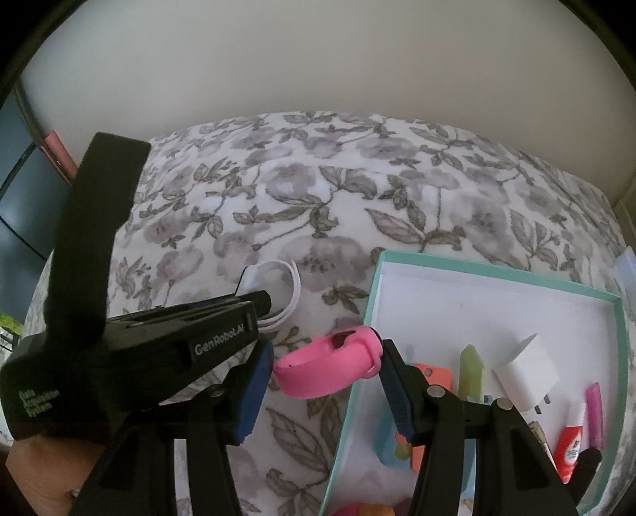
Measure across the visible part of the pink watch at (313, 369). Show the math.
Real size ≈ 4.8 cm
Edge pixels: (277, 384), (381, 342)
Size in pixels = sqrt((381 - 277)^2 + (384 - 342)^2) = 112 px
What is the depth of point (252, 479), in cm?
13.2
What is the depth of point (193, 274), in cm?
22.4
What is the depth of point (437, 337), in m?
0.161
